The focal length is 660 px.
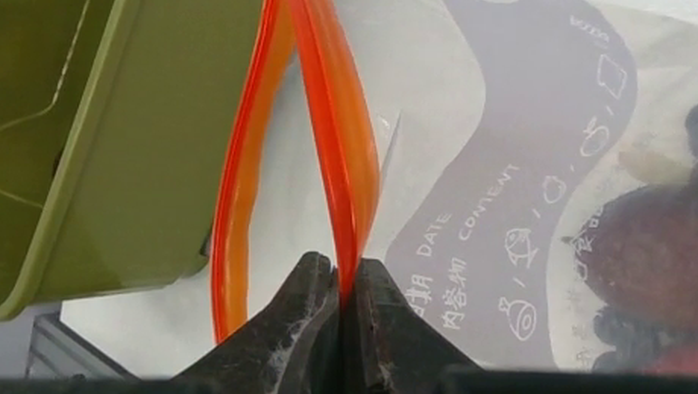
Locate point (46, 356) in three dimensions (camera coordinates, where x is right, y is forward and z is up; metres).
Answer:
(-0.351, 0.761, -0.186)

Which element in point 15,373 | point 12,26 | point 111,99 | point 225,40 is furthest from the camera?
point 15,373

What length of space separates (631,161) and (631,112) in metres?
0.027

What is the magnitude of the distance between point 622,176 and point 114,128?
0.309 m

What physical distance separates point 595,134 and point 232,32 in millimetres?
246

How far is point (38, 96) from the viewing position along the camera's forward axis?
65.4 centimetres

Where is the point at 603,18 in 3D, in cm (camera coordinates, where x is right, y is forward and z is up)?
(14.1, 35.9, 9.9)

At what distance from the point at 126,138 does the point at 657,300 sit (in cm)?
33.5

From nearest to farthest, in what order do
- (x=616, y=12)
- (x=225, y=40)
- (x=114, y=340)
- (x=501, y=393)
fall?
(x=501, y=393) → (x=616, y=12) → (x=225, y=40) → (x=114, y=340)

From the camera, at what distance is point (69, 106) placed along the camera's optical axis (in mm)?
672

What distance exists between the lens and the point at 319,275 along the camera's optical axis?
13.4 centimetres

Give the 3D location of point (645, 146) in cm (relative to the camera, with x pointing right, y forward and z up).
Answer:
(15.2, 33.2, 2.6)

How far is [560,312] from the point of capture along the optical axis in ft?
1.067

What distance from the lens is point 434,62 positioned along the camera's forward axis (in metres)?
0.433

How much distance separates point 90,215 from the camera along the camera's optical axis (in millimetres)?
457

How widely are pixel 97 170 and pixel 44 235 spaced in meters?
0.057

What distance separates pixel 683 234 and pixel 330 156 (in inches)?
9.41

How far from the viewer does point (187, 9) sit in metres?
0.410

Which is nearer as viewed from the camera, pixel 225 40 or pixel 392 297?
pixel 392 297

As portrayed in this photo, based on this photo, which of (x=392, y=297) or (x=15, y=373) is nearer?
(x=392, y=297)

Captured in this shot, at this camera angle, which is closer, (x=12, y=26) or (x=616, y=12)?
(x=616, y=12)

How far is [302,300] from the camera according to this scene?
113mm

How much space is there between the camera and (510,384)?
34mm
